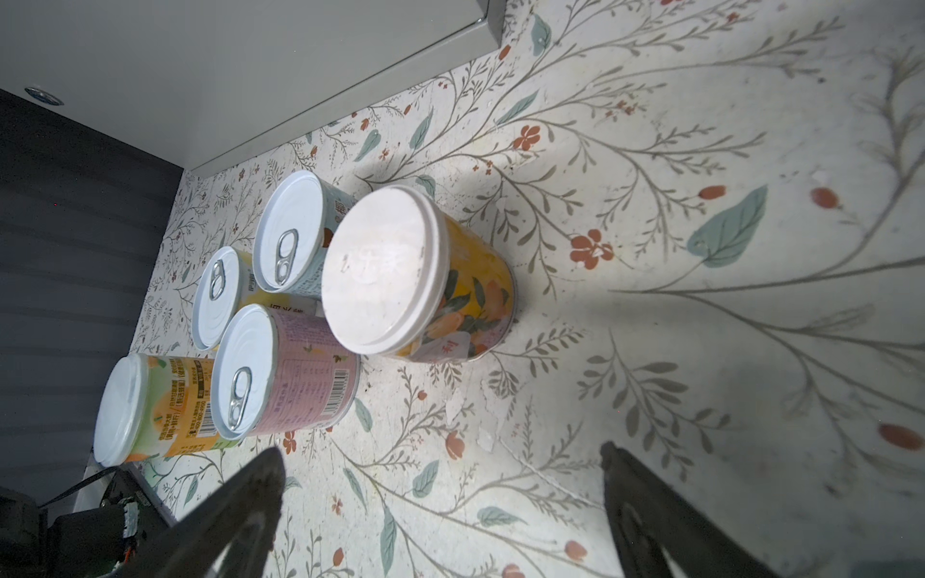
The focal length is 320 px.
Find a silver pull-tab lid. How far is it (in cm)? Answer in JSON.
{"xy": [284, 259], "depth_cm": 19.9}
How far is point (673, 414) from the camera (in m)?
0.122
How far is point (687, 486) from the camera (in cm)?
11.6
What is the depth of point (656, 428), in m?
0.125
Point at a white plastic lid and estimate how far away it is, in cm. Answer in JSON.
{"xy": [387, 261], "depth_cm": 12.2}
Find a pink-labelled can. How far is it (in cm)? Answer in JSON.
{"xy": [284, 374], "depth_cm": 18.2}
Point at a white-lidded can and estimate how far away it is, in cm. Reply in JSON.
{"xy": [306, 209], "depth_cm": 19.7}
